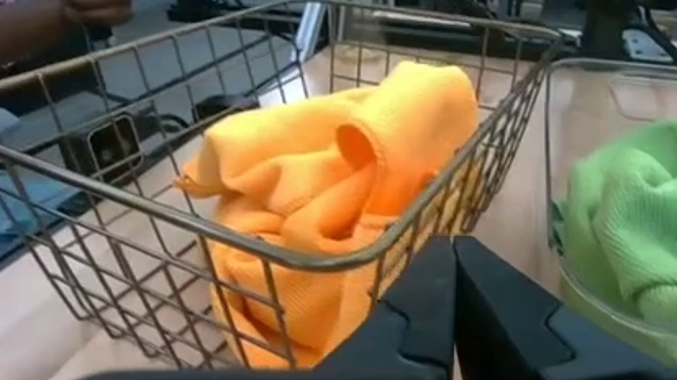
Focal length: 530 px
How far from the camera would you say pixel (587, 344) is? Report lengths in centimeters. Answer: 6.1 centimeters
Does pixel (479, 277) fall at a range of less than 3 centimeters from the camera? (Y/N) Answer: N
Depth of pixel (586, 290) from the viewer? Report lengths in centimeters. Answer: 23.5 centimeters
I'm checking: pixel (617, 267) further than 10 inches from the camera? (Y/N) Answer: N
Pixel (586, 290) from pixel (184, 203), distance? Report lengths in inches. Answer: 11.1 inches
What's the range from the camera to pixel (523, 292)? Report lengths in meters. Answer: 0.077 meters
